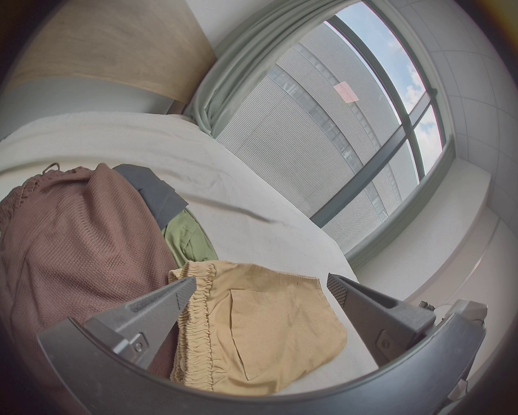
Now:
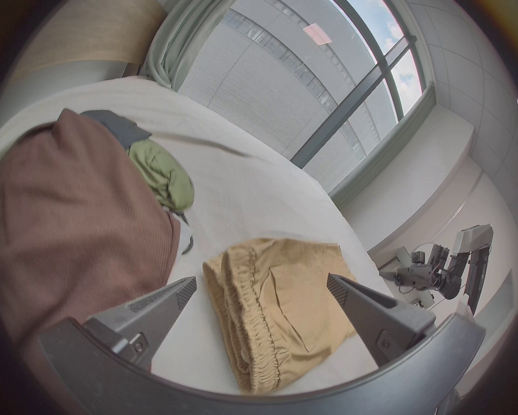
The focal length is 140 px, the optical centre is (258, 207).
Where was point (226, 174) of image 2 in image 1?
[251, 247]
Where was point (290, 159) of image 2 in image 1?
[311, 217]
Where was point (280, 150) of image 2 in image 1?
[301, 206]
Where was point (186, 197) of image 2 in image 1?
hidden
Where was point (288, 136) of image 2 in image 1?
[311, 194]
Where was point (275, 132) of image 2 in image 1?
[300, 189]
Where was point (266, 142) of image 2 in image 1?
[290, 197]
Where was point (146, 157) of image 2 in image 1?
[181, 241]
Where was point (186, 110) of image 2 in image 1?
[221, 163]
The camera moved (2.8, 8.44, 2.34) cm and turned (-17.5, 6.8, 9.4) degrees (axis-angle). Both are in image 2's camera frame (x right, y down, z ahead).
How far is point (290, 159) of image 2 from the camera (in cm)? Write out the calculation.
Match in image 1: (311, 217)
Lens distortion: small
With the camera's turn undone = (311, 217) rotated by (17.5, -6.8, -9.4) degrees = (292, 167)
Disparity in y = 167 − 159 = 8 px, too small to triangulate
Depth ≈ 146.8 cm
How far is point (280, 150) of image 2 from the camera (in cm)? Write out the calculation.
Match in image 1: (301, 206)
Lens distortion: small
With the camera's turn undone = (301, 206) rotated by (17.5, -6.8, -9.4) degrees = (281, 157)
Disparity in y = 157 − 150 = 7 px, too small to triangulate
Depth ≈ 135.9 cm
